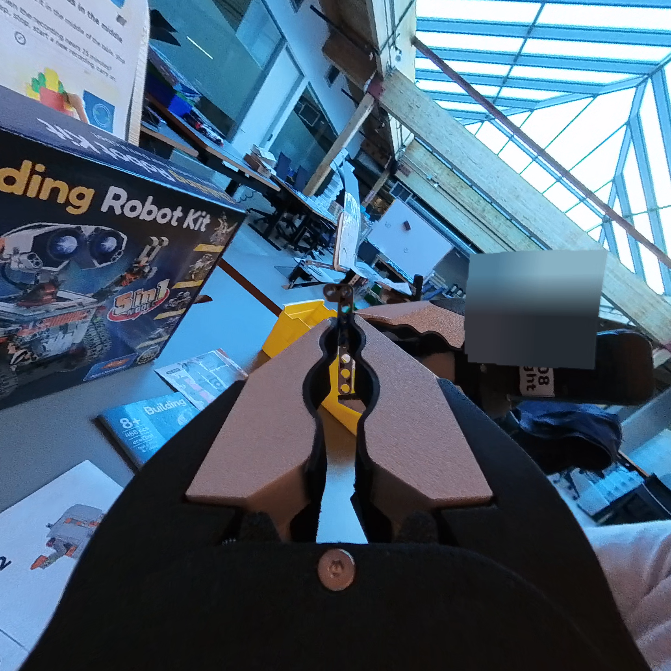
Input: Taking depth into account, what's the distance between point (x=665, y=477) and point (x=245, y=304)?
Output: 6845 millimeters
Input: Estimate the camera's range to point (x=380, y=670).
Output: Close to 39 millimeters.
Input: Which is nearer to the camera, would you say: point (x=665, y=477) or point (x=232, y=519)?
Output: Point (x=232, y=519).
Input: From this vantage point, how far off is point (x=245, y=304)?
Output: Approximately 717 millimeters.
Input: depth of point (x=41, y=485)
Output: It's roughly 241 millimeters from the lens.
